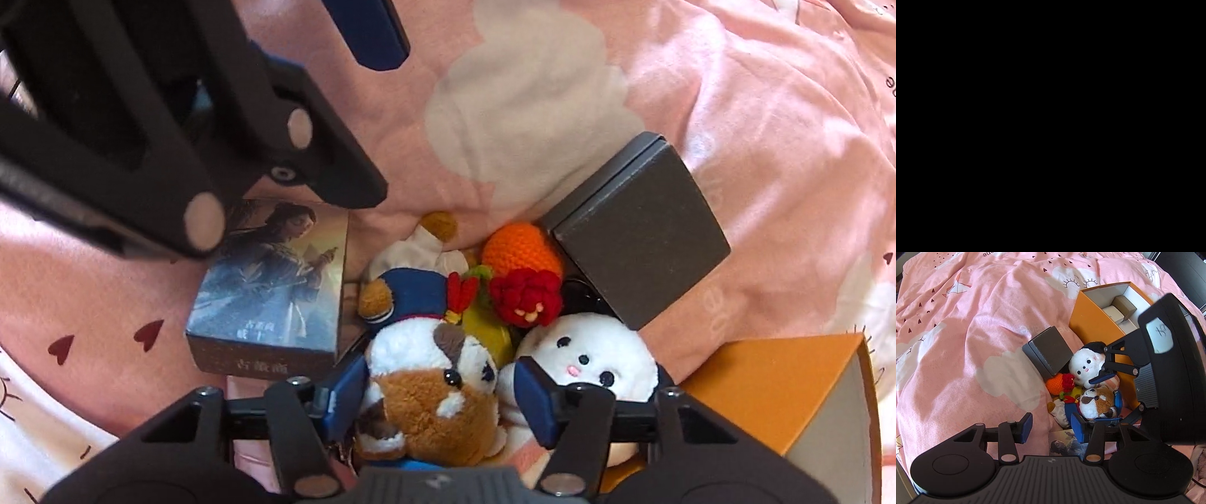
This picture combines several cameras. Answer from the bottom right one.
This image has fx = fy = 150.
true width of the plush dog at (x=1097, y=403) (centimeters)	5.8
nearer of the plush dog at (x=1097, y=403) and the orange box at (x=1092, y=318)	plush dog
